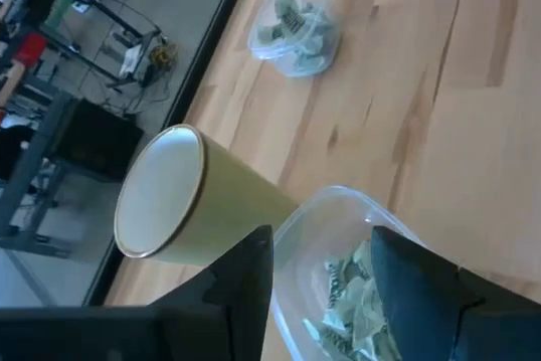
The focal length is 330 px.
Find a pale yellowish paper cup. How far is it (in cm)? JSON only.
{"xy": [195, 199], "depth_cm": 18.8}
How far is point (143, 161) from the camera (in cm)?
24.3
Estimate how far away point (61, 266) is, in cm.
252.5
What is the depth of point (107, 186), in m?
2.56
